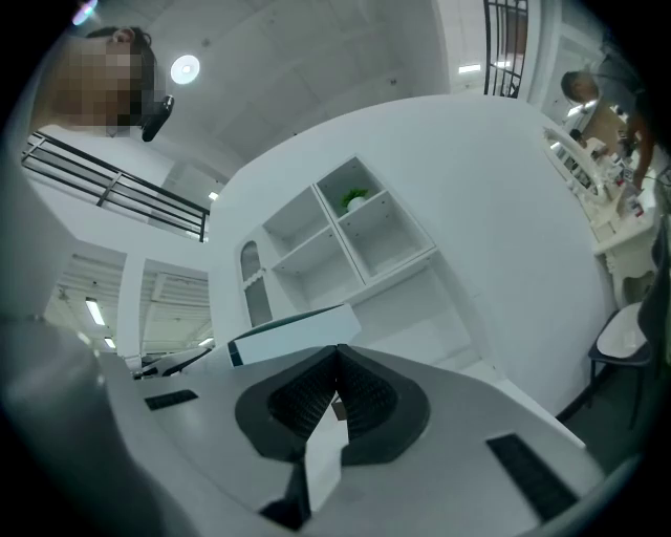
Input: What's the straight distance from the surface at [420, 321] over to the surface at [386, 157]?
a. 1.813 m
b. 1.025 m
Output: b.
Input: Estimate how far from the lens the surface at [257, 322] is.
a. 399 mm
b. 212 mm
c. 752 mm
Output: c.
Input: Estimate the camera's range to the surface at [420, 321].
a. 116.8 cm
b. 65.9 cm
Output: b.
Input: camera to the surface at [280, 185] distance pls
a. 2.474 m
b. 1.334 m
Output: b.
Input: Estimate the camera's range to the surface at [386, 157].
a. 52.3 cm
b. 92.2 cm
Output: b.
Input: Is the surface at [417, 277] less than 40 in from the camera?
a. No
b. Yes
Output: b.
